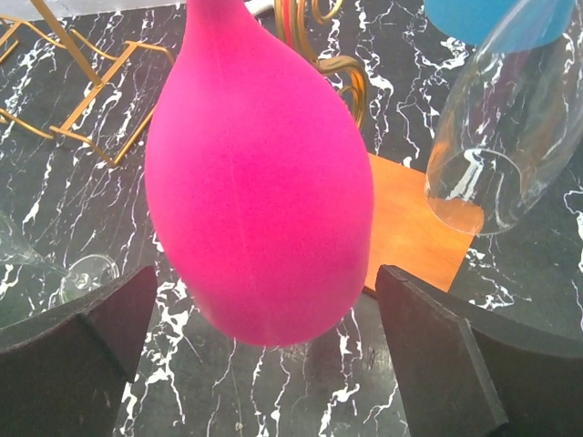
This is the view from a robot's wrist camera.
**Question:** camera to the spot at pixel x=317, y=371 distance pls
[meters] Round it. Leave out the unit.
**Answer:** 0.33

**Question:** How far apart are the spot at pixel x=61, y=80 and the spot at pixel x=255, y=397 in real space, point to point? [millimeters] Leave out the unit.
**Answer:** 522

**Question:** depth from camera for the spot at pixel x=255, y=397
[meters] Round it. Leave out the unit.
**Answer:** 0.33

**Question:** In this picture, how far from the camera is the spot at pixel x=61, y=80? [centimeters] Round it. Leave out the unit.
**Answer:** 56

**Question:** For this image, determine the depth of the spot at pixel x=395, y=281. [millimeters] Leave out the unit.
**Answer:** 127

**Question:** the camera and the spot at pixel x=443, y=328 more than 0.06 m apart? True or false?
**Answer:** True.

